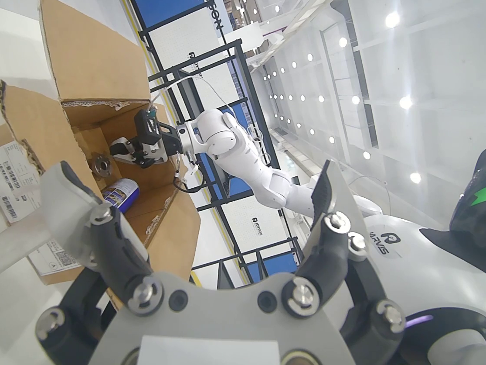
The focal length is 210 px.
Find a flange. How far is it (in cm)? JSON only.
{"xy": [102, 166], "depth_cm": 48.9}
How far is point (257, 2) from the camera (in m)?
5.962
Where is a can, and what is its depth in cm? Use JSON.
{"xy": [120, 191], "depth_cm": 44.7}
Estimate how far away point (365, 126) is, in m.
4.907
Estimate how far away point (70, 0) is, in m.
1.646
